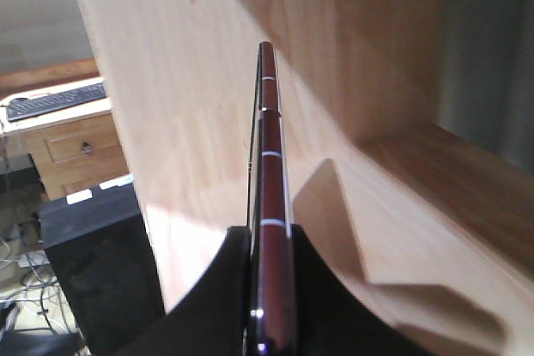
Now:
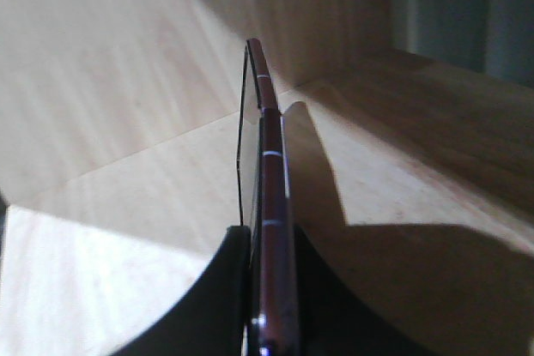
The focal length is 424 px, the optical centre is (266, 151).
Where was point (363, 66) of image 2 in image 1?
[407, 134]
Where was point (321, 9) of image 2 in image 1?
[384, 90]
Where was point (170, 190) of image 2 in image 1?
hidden
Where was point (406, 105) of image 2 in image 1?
[440, 172]
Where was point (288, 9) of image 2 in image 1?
[361, 89]
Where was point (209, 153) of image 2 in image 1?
[290, 187]
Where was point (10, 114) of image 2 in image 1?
[166, 142]
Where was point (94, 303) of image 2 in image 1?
hidden
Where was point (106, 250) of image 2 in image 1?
hidden
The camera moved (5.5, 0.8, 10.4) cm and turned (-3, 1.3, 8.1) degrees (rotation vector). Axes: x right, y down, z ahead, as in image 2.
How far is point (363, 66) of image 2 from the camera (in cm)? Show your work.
In image 1: (407, 134)
Lens distortion: small
Corrected for the turn = (407, 134) rotated by (3, -1.3, -8.1) degrees = (392, 93)
Parallax in x = 392 - 363 = 29 px
Pixels from centre = 392 - 266 = 126 px
Depth = (focal length * move right - pixels from centre * move ahead) / parallax = (424 * 5.5 - 126 * 10.4) / 29 = (2332 - 1310.4) / 29 = 1021.6 / 29 = 35.2 cm
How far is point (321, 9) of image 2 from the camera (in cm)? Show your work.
In image 1: (384, 90)
Lens distortion: small
Corrected for the turn = (384, 90) rotated by (3, -1.3, -8.1) degrees = (363, 52)
Parallax in y = 52 - 9 = 43 px
Pixels from centre = 52 - 151 = -99 px
Depth = (focal length * move down - pixels from centre * move ahead) / parallax = (424 * 0.8 - (-99) * 10.4) / 43 = (339.2 - (-1029.6)) / 43 = 1368.8 / 43 = 31.8 cm
